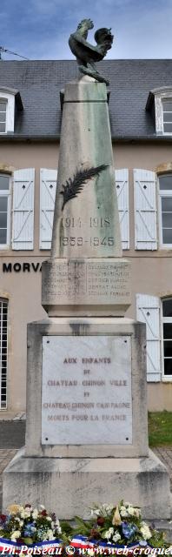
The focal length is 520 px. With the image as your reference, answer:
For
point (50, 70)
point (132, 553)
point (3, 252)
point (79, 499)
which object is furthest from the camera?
point (50, 70)

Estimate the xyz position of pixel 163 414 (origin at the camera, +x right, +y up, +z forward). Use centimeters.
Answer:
(161, -281, 1077)

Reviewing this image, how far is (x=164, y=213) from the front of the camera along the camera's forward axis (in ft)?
40.0

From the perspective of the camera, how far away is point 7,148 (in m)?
12.1

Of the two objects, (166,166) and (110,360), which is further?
(166,166)

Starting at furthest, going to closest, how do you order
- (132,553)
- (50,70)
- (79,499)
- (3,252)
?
(50,70), (3,252), (79,499), (132,553)

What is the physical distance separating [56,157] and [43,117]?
1625mm

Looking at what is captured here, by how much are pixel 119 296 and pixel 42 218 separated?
812 centimetres

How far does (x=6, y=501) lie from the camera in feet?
11.2

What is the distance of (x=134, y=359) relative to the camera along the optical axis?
3654 millimetres

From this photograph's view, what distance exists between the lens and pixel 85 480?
11.2 ft

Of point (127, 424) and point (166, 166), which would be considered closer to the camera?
point (127, 424)

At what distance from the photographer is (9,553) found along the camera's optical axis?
2.67 meters

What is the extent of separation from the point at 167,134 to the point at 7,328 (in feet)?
19.4

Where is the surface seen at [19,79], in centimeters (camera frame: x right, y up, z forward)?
(-188, 560, 1470)

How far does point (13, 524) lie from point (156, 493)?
103cm

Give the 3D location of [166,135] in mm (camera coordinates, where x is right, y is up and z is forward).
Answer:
(1890, 3361, 12242)

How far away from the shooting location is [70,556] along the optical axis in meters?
2.63

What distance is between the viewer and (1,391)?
38.4 ft

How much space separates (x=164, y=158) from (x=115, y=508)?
402 inches

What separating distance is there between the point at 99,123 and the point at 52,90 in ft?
35.3

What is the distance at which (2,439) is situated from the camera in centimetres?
818
